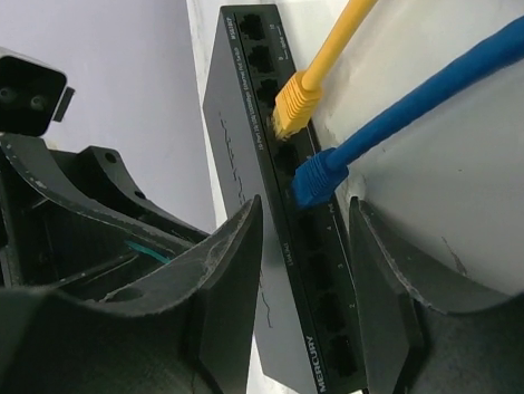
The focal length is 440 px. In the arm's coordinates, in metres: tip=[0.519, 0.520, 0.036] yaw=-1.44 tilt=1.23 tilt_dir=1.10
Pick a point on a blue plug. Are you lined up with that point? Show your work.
Blue plug: pixel (316, 179)
Going straight down, the gripper lands at: (309, 208)
Gap right in the picture ≈ 0.006 m
Gap up in the picture ≈ 0.013 m
Picture right, in the arm's axes = (cos(yaw), sin(yaw)) = (cos(-1.44), sin(-1.44)) = (0.130, -0.991)
Picture up, in the arm's axes = (-sin(yaw), cos(yaw)) = (0.991, 0.130)
Move = gap right × picture right + gap up × picture up = 0.006 × (0.130, -0.991) + 0.013 × (0.991, 0.130) = (0.014, -0.004) m
New position = tip + move = (0.519, 0.520) + (0.014, -0.004) = (0.533, 0.516) m
Distance to move = √(0.014² + (-0.004)²) = 0.015 m
Lined up (within 0.02 m)? 0.015 < 0.02, so yes
